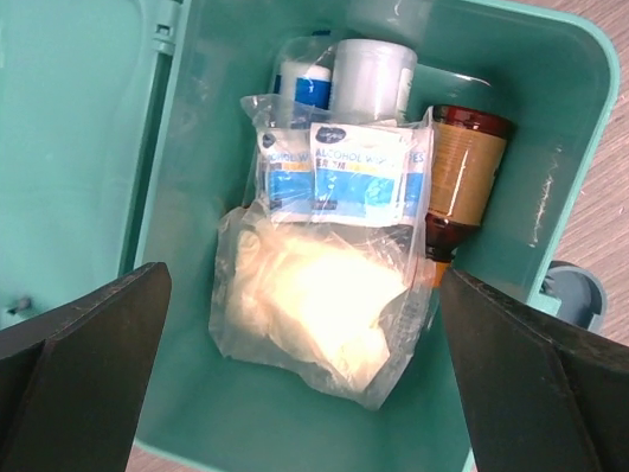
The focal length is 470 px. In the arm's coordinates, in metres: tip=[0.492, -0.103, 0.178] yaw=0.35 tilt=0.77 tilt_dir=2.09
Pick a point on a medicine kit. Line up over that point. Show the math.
Medicine kit: pixel (94, 135)
Going straight down, the gripper lands at: (337, 228)
Gap right in the image ≈ -0.121 m
Gap up in the image ≈ 0.048 m
Image right, in the arm's axes = (cos(yaw), sin(yaw)) = (cos(0.35), sin(0.35)) = (0.939, 0.343)
Image up, in the arm's axes = (-sin(yaw), cos(yaw)) = (-0.343, 0.939)
Move = gap right × image right + gap up × image up = -0.121 × (0.939, 0.343) + 0.048 × (-0.343, 0.939) = (-0.130, 0.004) m
New position = tip + move = (0.492, -0.103) + (-0.130, 0.004) = (0.362, -0.099) m
Length of the move = √((-0.130)² + 0.004²) = 0.130 m
Lined up to begin with (within 0.02 m)? 0.130 ≥ 0.02, so no
